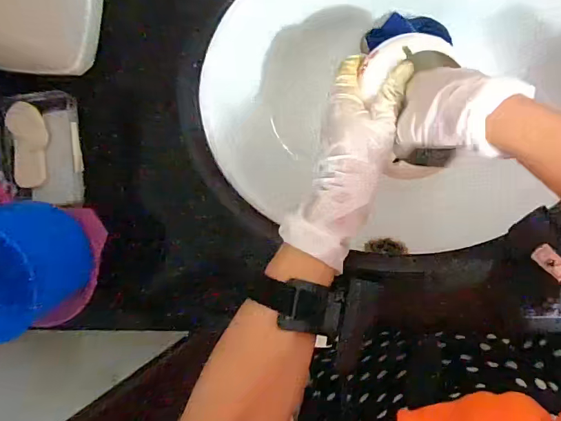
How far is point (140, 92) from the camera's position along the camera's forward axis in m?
0.46

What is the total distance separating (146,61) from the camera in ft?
1.50

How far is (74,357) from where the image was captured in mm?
562

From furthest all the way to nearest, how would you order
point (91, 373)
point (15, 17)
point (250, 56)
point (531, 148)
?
1. point (91, 373)
2. point (250, 56)
3. point (15, 17)
4. point (531, 148)

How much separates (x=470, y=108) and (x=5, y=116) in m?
0.43

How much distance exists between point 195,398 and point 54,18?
33.4cm

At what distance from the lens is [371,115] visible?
338 millimetres

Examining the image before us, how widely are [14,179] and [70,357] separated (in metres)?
0.22

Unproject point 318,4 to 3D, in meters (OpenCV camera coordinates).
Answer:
(0.054, -0.264, 0.537)

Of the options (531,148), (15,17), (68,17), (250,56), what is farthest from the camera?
(250,56)

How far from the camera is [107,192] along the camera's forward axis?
44.0 cm

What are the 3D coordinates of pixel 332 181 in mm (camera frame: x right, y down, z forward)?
(44, -23, 330)

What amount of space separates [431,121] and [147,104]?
292 mm

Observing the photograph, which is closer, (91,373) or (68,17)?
(68,17)

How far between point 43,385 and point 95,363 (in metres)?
0.06

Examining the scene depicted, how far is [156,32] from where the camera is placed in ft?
1.50

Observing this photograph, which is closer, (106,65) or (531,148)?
(531,148)

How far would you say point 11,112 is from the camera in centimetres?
46.0

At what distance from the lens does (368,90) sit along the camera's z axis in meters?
0.35

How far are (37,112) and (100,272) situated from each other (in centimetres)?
17.4

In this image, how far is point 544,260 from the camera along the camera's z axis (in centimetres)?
25.8

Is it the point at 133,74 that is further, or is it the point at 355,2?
the point at 355,2

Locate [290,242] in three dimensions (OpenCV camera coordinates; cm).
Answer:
(1.1, 2.4, 32.1)
